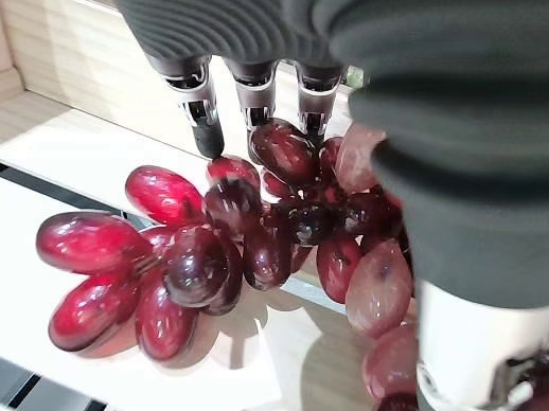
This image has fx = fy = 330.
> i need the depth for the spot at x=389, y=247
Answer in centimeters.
12
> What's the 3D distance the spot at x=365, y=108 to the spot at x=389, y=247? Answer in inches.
3
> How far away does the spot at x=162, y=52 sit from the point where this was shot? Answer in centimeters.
9
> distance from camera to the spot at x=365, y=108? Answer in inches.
2
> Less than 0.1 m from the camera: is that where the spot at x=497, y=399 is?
Yes.
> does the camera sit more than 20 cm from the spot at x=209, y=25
No.
